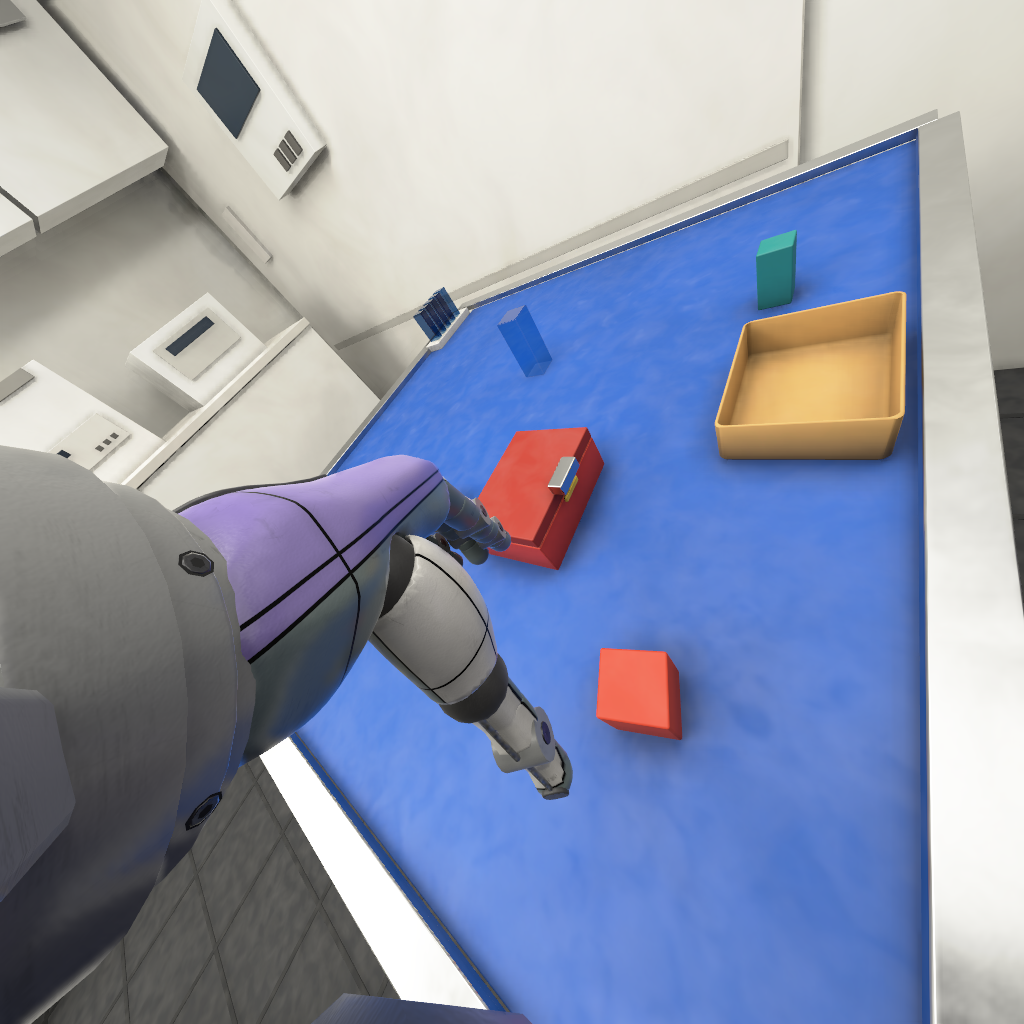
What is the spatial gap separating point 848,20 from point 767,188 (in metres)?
0.51

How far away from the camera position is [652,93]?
922 millimetres

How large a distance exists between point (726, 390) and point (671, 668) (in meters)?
0.29

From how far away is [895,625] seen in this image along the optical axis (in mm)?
246

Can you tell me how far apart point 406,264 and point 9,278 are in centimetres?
175.6

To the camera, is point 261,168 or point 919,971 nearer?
point 919,971

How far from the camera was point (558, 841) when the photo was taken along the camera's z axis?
269 millimetres

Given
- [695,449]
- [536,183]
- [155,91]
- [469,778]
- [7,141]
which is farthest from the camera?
[155,91]

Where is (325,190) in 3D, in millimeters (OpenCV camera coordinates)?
(-805, -1387, 1552)

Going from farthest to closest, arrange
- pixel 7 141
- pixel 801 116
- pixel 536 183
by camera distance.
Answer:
pixel 7 141
pixel 536 183
pixel 801 116

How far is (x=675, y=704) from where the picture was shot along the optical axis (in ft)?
0.86

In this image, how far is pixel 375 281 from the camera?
6.096ft

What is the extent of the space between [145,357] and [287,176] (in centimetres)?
98.1

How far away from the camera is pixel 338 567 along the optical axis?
66mm

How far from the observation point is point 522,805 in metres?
0.29

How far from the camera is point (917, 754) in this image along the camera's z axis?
0.21m

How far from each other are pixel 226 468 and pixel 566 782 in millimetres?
2088

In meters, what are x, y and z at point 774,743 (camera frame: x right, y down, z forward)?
(0.177, 0.156, 0.242)

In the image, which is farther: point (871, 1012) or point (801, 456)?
point (801, 456)

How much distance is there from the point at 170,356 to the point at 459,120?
1544 millimetres

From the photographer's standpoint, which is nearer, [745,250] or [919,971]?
[919,971]

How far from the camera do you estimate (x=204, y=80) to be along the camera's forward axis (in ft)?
4.29

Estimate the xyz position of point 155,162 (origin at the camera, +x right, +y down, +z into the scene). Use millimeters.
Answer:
(-1686, -1653, 1702)
